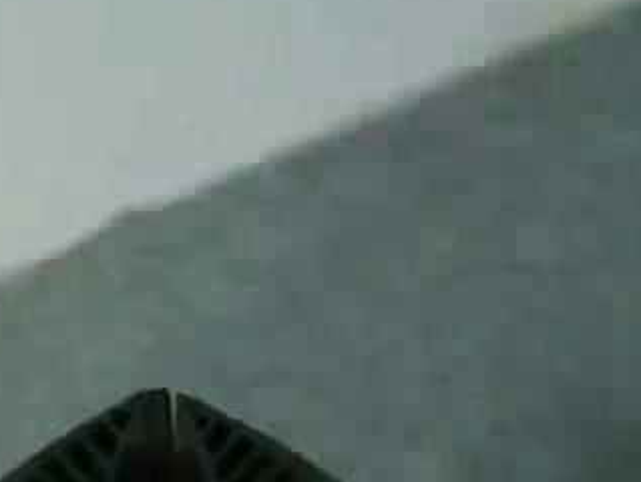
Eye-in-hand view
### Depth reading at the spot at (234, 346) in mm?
roughly 495 mm

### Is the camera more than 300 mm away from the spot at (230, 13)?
yes

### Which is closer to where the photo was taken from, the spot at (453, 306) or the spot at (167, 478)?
the spot at (167, 478)

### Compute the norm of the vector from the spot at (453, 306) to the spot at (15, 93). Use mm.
roughly 277 mm

